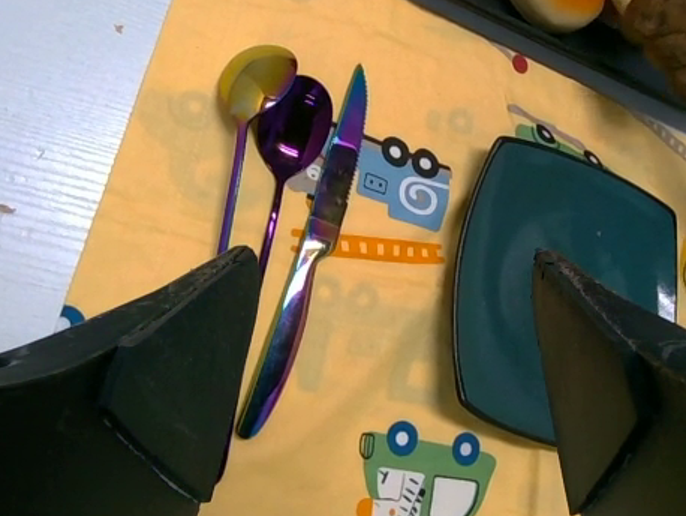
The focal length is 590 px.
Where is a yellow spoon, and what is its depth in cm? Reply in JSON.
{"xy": [256, 77], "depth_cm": 31.5}
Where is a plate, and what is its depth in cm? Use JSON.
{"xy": [539, 197], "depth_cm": 38.4}
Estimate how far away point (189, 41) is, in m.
0.315
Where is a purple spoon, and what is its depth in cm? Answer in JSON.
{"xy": [294, 126], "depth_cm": 31.3}
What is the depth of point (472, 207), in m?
0.356
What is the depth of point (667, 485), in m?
0.070
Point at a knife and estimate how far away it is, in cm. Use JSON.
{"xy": [330, 201], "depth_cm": 33.2}
